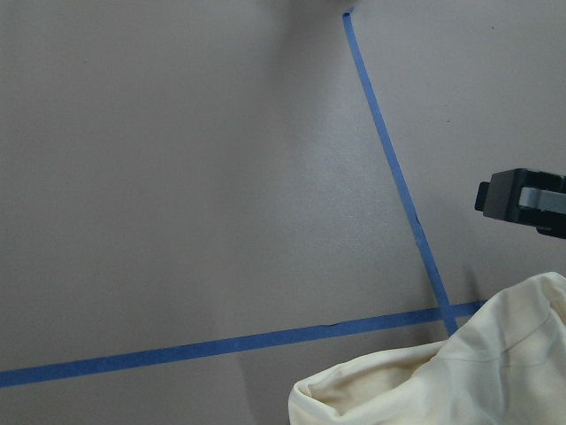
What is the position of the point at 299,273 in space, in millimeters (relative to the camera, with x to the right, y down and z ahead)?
(13, 46, 327)

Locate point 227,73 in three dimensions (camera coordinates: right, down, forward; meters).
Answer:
(-0.056, -0.142, 0.413)

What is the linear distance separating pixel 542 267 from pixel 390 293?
0.468 feet

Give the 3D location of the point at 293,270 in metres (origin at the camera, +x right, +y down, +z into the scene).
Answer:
(0.008, 0.044, 0.328)

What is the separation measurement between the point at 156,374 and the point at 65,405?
0.194 feet

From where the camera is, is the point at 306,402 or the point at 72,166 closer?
the point at 306,402

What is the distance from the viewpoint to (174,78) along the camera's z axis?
402mm

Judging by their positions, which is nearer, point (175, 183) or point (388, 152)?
point (175, 183)

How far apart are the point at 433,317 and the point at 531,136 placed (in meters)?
0.234

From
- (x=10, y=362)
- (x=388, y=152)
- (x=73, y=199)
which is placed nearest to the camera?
(x=10, y=362)

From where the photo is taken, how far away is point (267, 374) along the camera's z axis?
0.952ft

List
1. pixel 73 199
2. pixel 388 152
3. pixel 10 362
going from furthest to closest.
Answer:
pixel 388 152, pixel 73 199, pixel 10 362

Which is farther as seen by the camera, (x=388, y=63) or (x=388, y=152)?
(x=388, y=63)

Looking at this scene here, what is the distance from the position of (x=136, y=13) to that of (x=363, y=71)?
249 mm

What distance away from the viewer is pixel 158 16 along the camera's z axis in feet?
1.434

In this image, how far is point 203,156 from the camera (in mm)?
366

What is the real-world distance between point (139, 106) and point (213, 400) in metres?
0.263

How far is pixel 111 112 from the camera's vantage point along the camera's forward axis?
375 millimetres

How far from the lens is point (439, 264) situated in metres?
0.346

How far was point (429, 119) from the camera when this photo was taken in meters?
0.418

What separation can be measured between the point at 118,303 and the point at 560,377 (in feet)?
1.074

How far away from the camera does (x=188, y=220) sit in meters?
0.336

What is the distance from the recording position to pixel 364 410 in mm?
272
